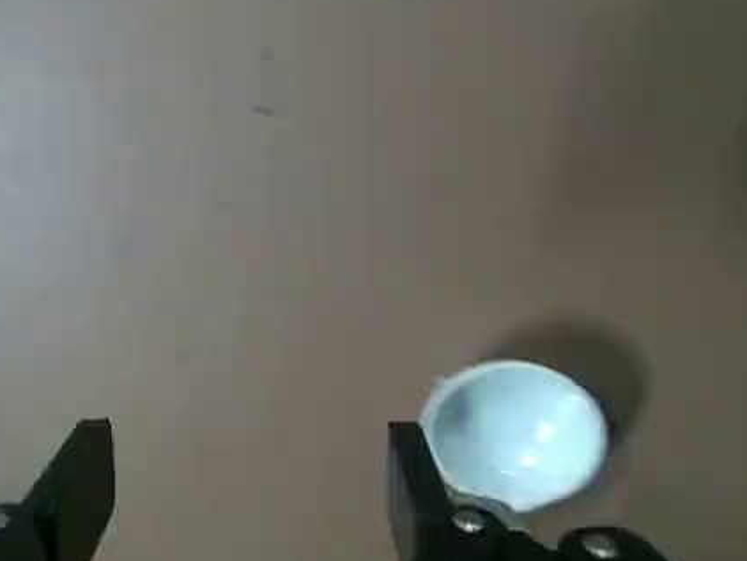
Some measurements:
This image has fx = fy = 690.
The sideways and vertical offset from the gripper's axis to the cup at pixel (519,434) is 10 cm right and 5 cm down.
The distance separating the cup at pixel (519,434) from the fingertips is 16 cm.
